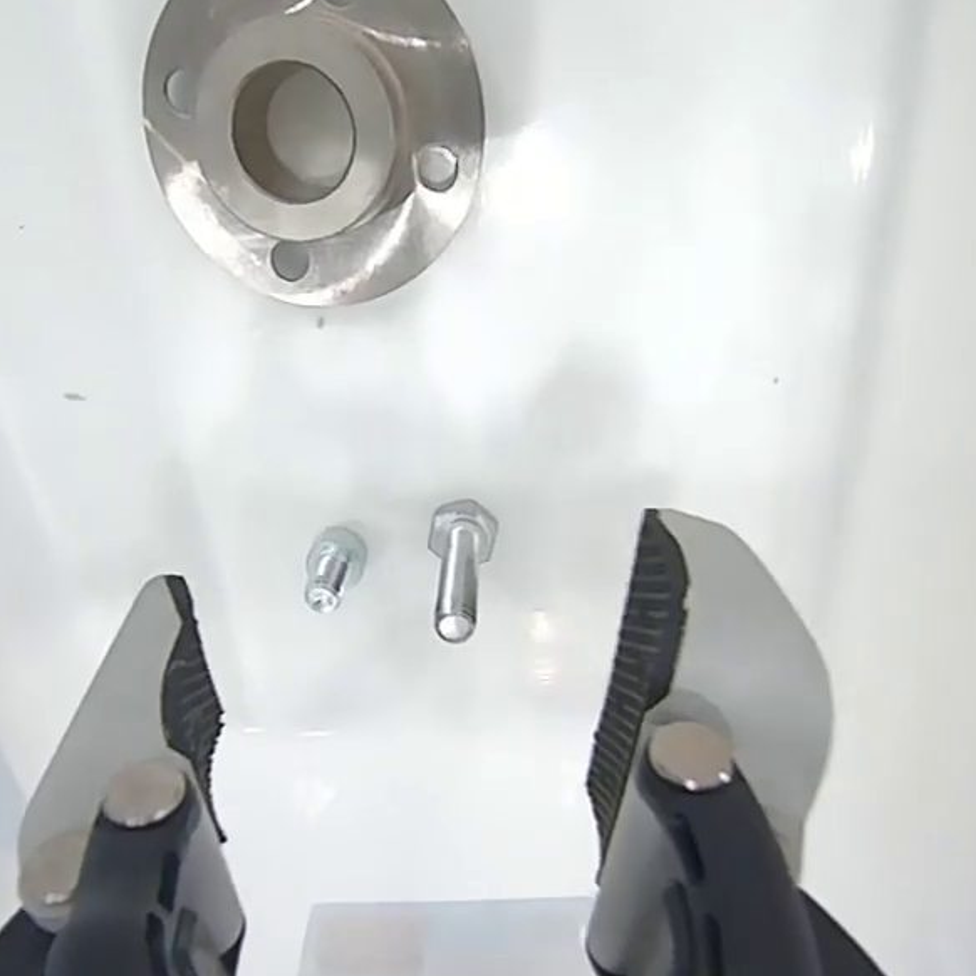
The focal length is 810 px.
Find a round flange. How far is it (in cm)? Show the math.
Position in the image: (295, 175)
Edge pixels: (152, 154), (477, 72)
Span in pixels = √((477 - 152)² + (154 - 72)²) = 335 px
Actual span ≈ 5.5 cm
Depth = focal length × actual span / span in pixels = 810 × 5.5 / 335 = 13.3 cm
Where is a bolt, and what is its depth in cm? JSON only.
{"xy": [341, 557], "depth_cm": 17.3}
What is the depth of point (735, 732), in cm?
9.2
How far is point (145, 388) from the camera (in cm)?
16.2
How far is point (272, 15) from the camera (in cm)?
11.0
